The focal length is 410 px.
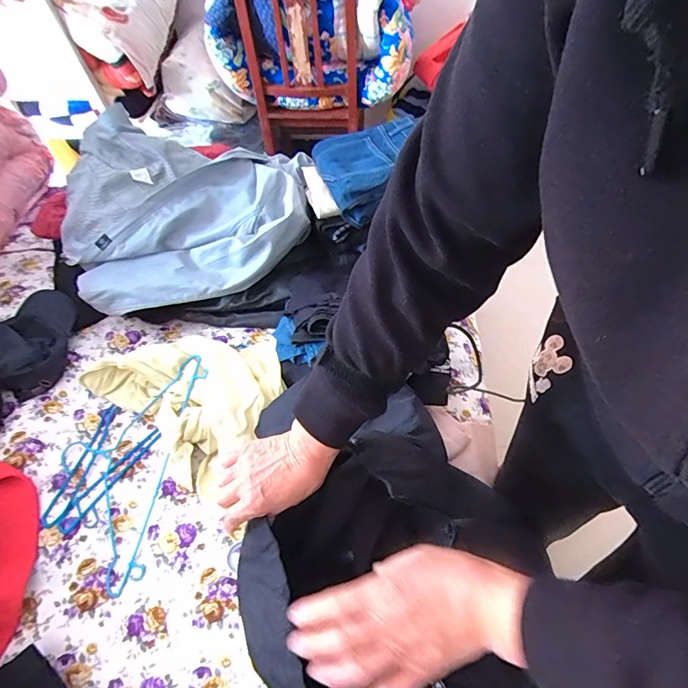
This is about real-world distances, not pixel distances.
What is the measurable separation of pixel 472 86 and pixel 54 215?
1.08m

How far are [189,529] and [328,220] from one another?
0.67 m

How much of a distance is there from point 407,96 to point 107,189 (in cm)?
144.5

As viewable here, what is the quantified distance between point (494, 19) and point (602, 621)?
349 millimetres

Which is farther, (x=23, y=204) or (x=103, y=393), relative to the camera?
(x=23, y=204)

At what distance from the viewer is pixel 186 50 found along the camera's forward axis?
58.99 inches

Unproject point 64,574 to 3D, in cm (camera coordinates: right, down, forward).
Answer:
(-44.3, 36.4, 65.2)

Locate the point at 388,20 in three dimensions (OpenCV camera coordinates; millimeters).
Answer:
(139, -1017, 1296)

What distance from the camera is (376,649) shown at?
1.036ft

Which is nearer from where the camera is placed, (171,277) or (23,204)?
(171,277)

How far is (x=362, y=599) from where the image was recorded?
0.33 metres

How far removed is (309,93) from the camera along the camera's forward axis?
1510 millimetres

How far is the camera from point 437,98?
27.8 centimetres

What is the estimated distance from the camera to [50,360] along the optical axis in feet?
2.74

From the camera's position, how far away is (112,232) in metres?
0.88

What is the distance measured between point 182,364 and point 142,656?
1.530ft

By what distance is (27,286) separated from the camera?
101.8 centimetres

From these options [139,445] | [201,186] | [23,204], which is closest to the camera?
[139,445]

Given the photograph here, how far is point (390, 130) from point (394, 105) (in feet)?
3.31

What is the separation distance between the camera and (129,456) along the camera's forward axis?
76.6cm

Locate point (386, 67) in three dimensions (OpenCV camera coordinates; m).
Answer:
(0.142, -0.919, 1.368)

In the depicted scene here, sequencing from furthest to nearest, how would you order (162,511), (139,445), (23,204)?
(23,204)
(139,445)
(162,511)

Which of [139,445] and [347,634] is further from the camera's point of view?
[139,445]
